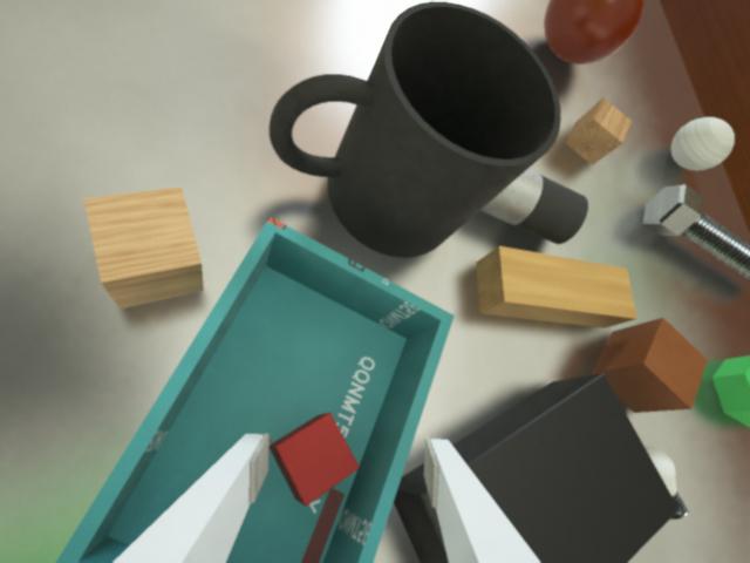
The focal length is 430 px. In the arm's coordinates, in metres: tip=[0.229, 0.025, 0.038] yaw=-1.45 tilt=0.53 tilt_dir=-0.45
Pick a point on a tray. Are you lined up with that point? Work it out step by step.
Tray: at (275, 385)
Spot straight below the gripper: (338, 453)
Error right in the image ≈ -0.024 m
Error up in the image ≈ 0.027 m
Image right, in the arm's axes = (cos(yaw), sin(yaw)) = (cos(-1.45), sin(-1.45)) = (0.121, -0.993)
Image up, in the arm's axes = (-sin(yaw), cos(yaw)) = (0.993, 0.121)
Move = error right * image right + error up * image up = -0.024 * (0.121, -0.993) + 0.027 * (0.993, 0.121) = (0.024, 0.027) m
Target = tip + move = (0.229, 0.025) + (0.024, 0.027) = (0.253, 0.052) m
Length of the move = sqrt(0.024^2 + 0.027^2) = 0.036 m
Lined up (within 0.02 m)? 0.036 >= 0.02, so no
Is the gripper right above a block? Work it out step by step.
Block: at (313, 458)
Spot straight below the gripper: (338, 453)
Error right in the image ≈ -0.009 m
Error up in the image ≈ -0.002 m
Image right, in the arm's axes = (cos(yaw), sin(yaw)) = (cos(-1.45), sin(-1.45)) = (0.121, -0.993)
Image up, in the arm's axes = (-sin(yaw), cos(yaw)) = (0.993, 0.121)
Move = error right * image right + error up * image up = -0.009 * (0.121, -0.993) + (-0.002) * (0.993, 0.121) = (-0.003, 0.009) m
Target = tip + move = (0.229, 0.025) + (-0.003, 0.009) = (0.226, 0.034) m
Length of the move = sqrt((-0.003)^2 + 0.009^2) = 0.009 m
Lined up (within 0.02 m)? 0.009 < 0.02, so yes
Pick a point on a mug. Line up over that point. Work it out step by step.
Mug: at (400, 155)
Spot straight below the gripper: (338, 453)
Error right in the image ≈ 0.007 m
Error up in the image ≈ 0.109 m
Image right, in the arm's axes = (cos(yaw), sin(yaw)) = (cos(-1.45), sin(-1.45)) = (0.121, -0.993)
Image up, in the arm's axes = (-sin(yaw), cos(yaw)) = (0.993, 0.121)
Move = error right * image right + error up * image up = 0.007 * (0.121, -0.993) + 0.109 * (0.993, 0.121) = (0.109, 0.006) m
Target = tip + move = (0.229, 0.025) + (0.109, 0.006) = (0.338, 0.031) m
Length of the move = sqrt(0.109^2 + 0.006^2) = 0.109 m
Lined up already (within 0.02 m)? 0.109 >= 0.02, so no
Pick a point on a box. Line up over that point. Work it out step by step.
Box: at (556, 477)
Spot straight below the gripper: (338, 453)
Error right in the image ≈ 0.093 m
Error up in the image ≈ -0.008 m
Image right, in the arm's axes = (cos(yaw), sin(yaw)) = (cos(-1.45), sin(-1.45)) = (0.121, -0.993)
Image up, in the arm's axes = (-sin(yaw), cos(yaw)) = (0.993, 0.121)
Move = error right * image right + error up * image up = 0.093 * (0.121, -0.993) + (-0.008) * (0.993, 0.121) = (0.003, -0.093) m
Target = tip + move = (0.229, 0.025) + (0.003, -0.093) = (0.232, -0.068) m
Length of the move = sqrt(0.003^2 + (-0.093)^2) = 0.093 m
Lined up already (within 0.02 m)? 0.093 >= 0.02, so no
